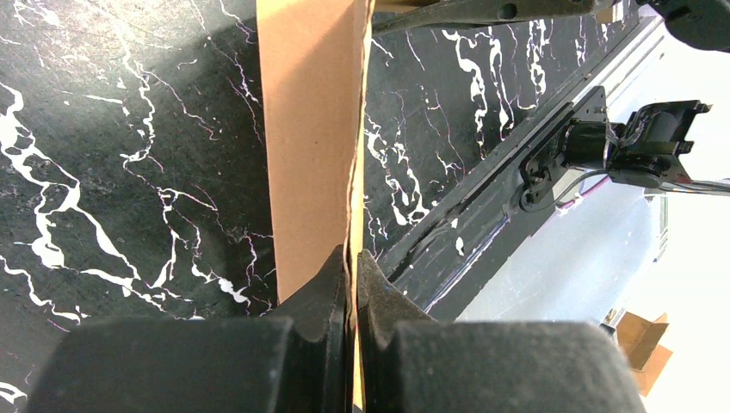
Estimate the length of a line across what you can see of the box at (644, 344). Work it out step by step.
True span ≈ 34.7 cm
Endpoints: (641, 317), (650, 390)
Apparent span = sqrt((650 - 641)^2 + (390 - 317)^2) = 74 px
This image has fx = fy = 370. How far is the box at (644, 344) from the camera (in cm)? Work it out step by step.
Depth = focal length * true span / apparent span = 370 * 34.7 / 74 = 173.5 cm
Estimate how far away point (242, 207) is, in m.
0.279
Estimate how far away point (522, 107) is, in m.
0.444
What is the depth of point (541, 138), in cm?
48.1
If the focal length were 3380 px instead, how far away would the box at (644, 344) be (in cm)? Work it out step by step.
Depth = focal length * true span / apparent span = 3380 * 34.7 / 74 = 1584.9 cm
